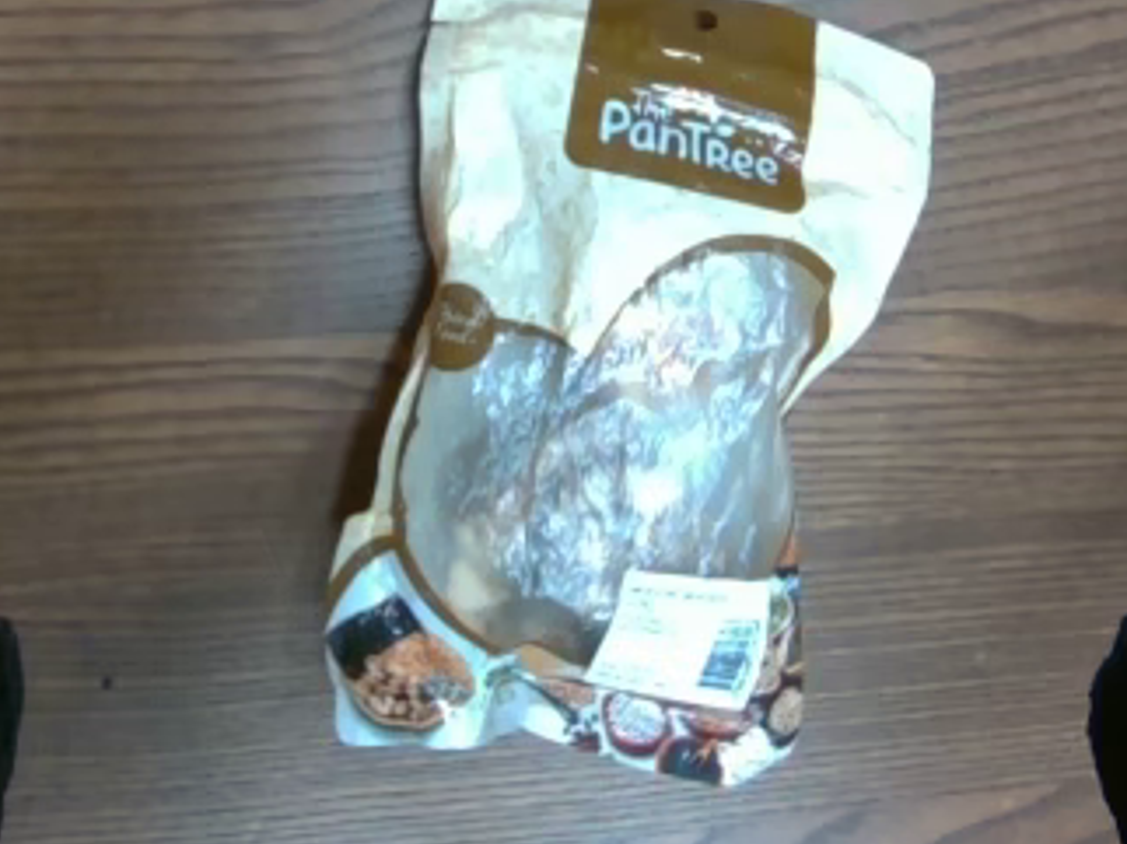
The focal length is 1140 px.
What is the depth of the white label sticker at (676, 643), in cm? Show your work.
True span: about 3.5 cm
Endpoints: (670, 698), (685, 577)
Span in pixels = sqrt((685 - 670)^2 + (698 - 577)^2) = 122 px
Depth = focal length * true span / span in pixels = 1140 * 3.5 / 122 = 32.7 cm
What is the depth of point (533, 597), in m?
0.303
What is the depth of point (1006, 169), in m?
0.364
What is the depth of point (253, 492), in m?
0.331
